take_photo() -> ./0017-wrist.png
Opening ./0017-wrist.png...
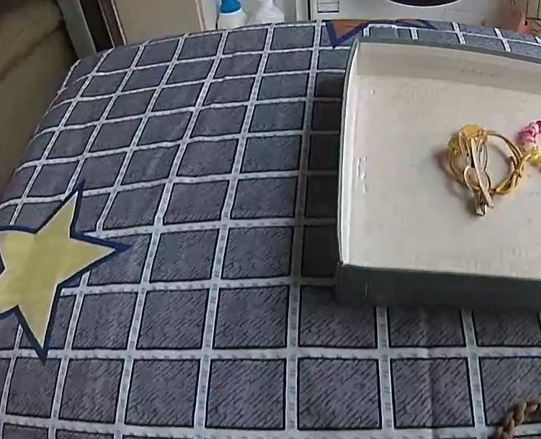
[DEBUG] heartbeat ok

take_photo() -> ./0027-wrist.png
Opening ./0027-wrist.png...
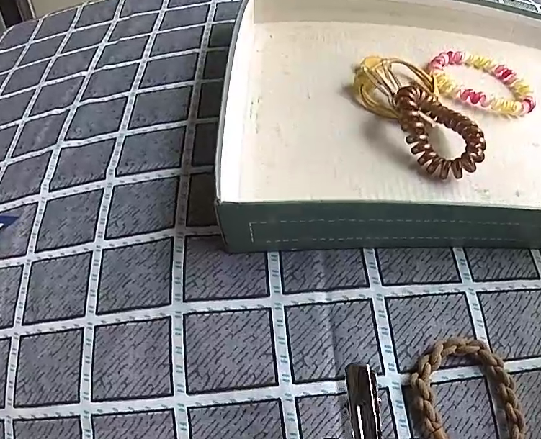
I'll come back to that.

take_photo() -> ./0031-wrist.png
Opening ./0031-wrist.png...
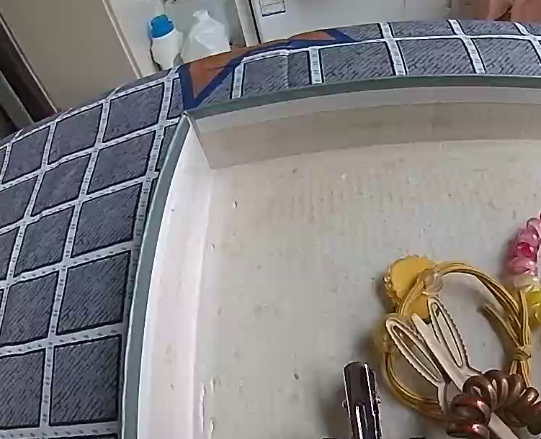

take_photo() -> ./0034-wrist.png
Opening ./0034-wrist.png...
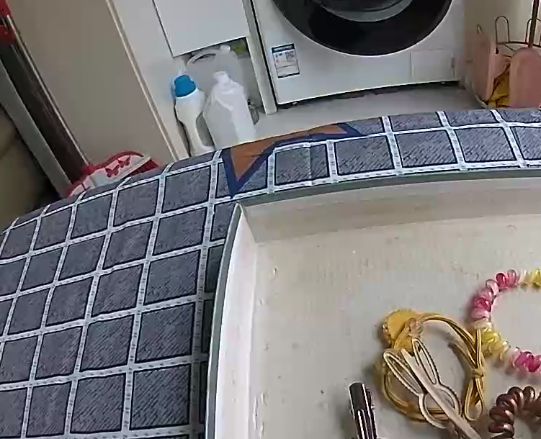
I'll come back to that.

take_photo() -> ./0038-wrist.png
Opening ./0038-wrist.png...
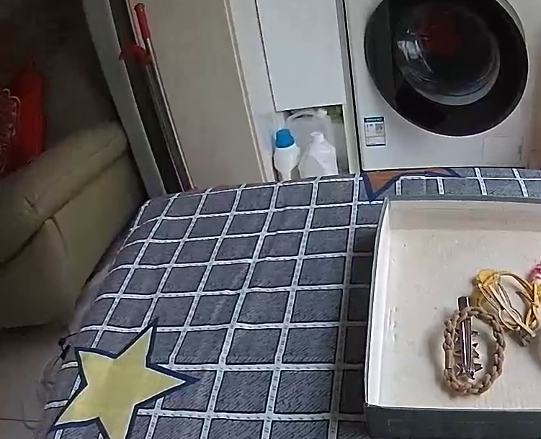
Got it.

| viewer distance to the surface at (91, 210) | 115.7 cm |
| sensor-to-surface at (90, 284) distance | 119.8 cm |
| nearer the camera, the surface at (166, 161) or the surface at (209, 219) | the surface at (209, 219) |
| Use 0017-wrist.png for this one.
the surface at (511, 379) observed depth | 17.5 cm |
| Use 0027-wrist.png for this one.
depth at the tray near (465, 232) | 18.4 cm |
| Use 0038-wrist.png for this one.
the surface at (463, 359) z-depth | 25.1 cm |
